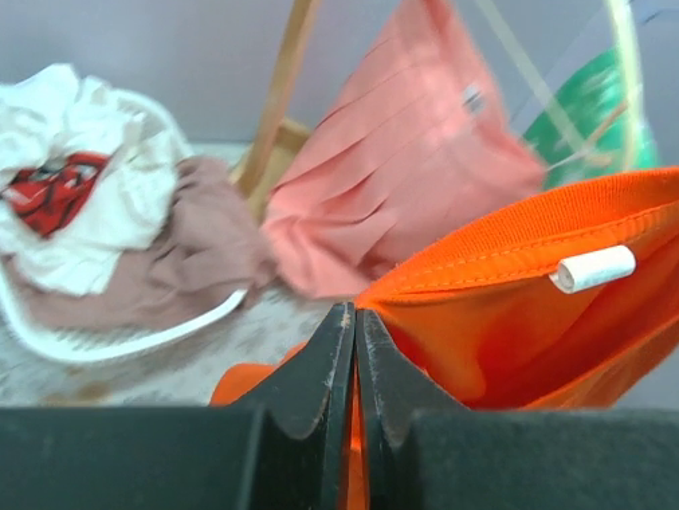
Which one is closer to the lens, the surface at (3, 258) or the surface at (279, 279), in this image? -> the surface at (3, 258)
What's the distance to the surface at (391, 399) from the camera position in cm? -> 8 cm
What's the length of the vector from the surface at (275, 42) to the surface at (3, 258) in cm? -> 43 cm
